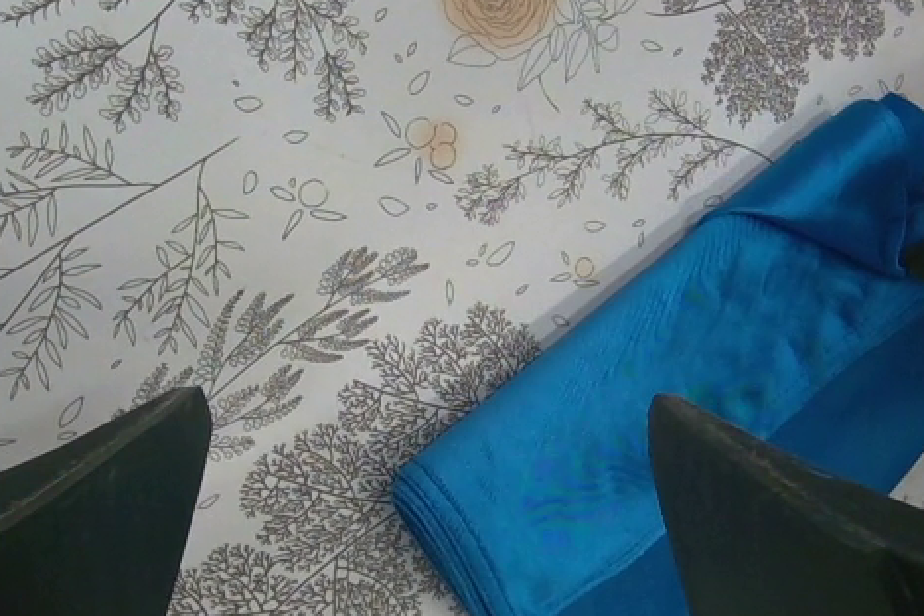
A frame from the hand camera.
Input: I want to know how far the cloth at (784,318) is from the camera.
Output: 11.0 inches.
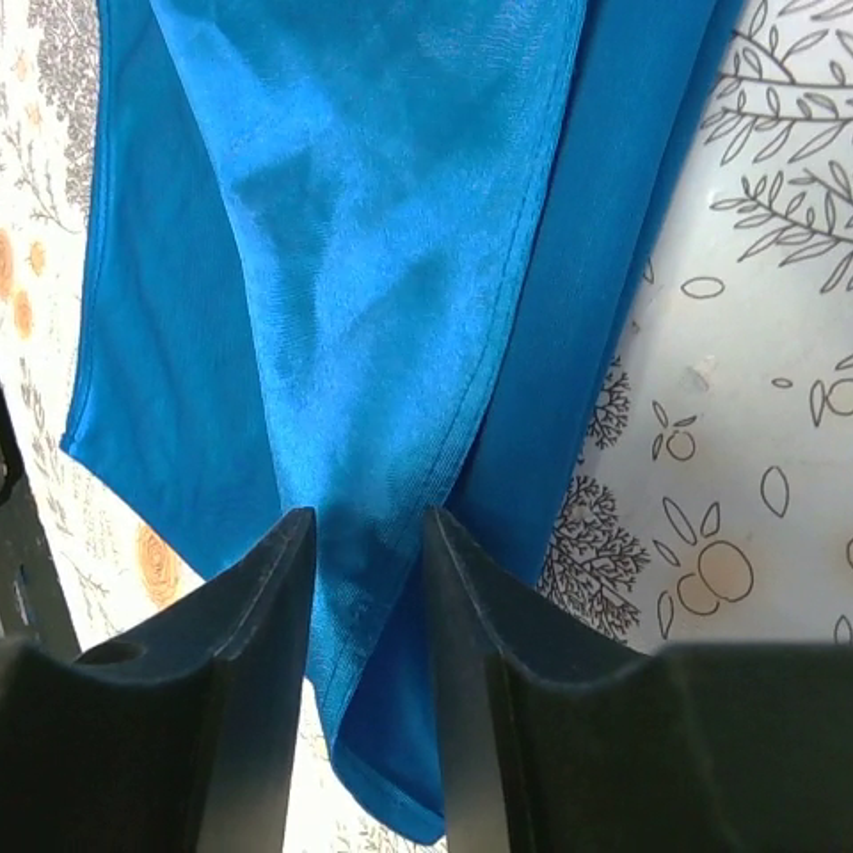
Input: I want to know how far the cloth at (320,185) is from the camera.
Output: 7.1 inches.
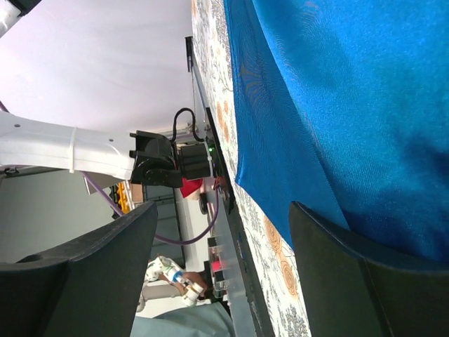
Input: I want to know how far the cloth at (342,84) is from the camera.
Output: 4.3 inches.
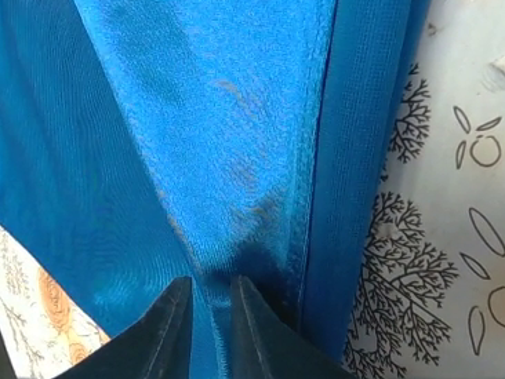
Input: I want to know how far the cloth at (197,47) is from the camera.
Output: 5.8 inches.
